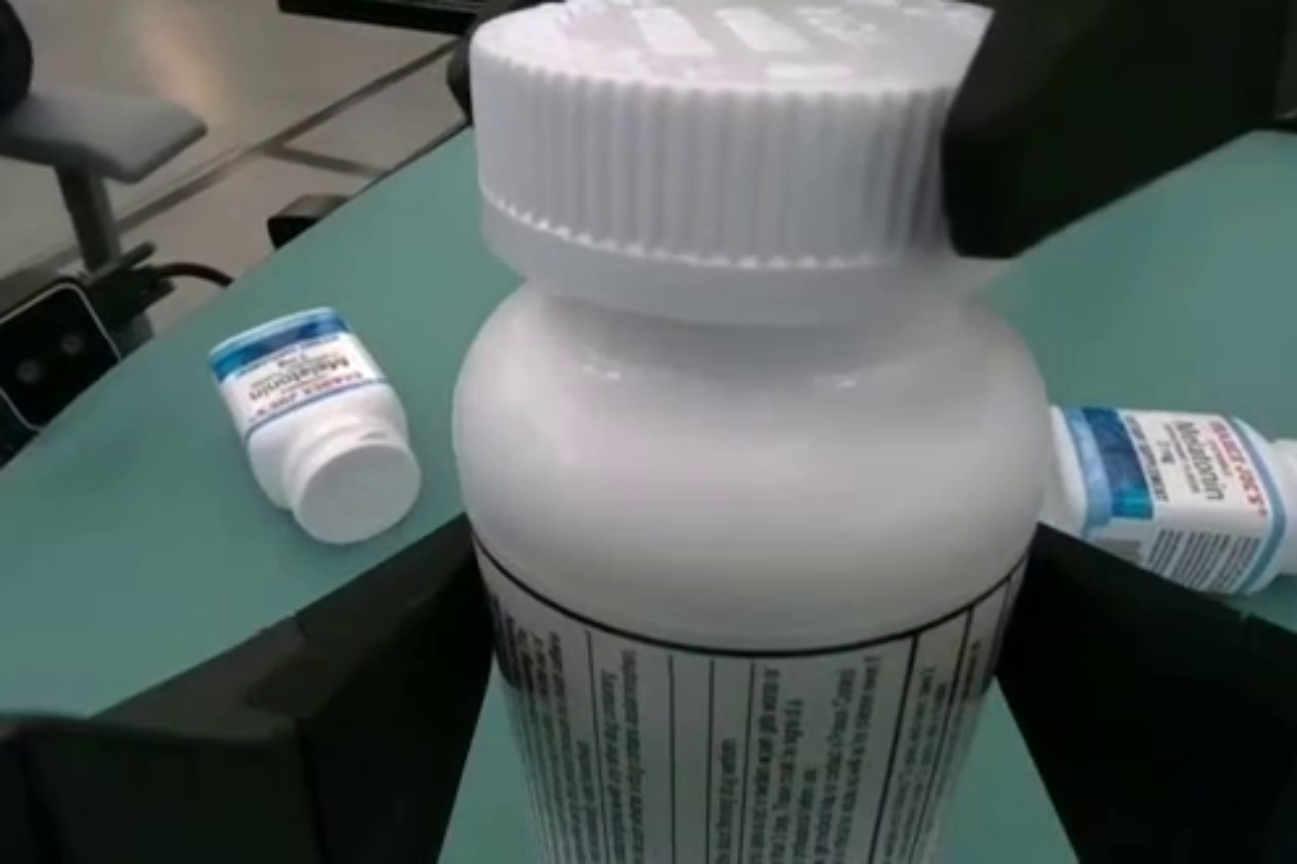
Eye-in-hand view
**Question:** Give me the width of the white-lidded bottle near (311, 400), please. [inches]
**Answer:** around 1.9 inches

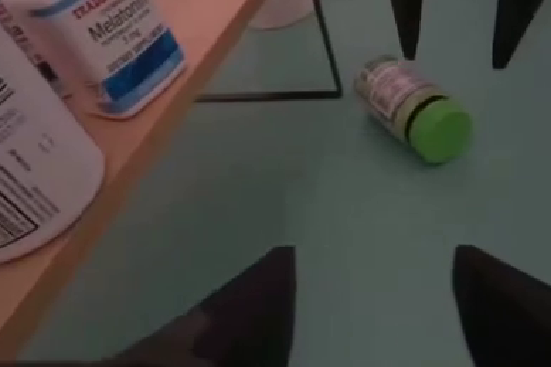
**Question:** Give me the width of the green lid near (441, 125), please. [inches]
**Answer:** around 1.7 inches

